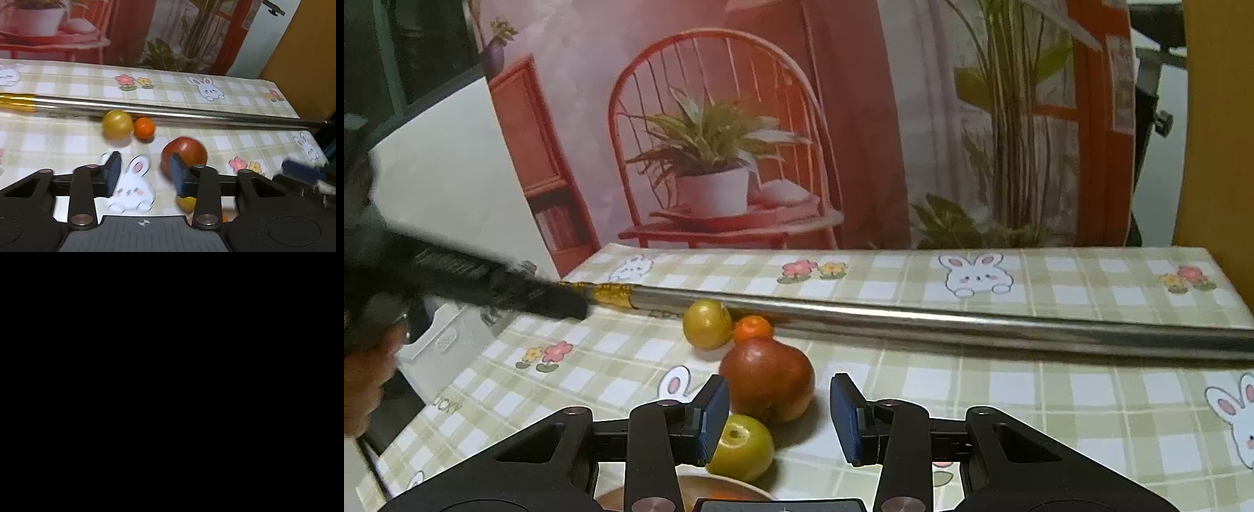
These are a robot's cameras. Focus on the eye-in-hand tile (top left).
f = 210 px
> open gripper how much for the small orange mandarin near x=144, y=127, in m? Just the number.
0.035
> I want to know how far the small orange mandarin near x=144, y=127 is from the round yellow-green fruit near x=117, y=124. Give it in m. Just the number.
0.047
